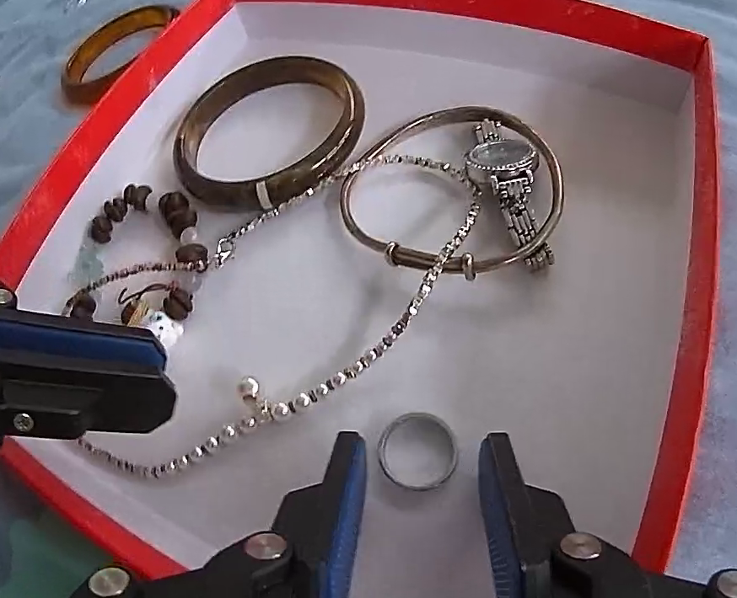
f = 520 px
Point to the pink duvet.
pink duvet not found
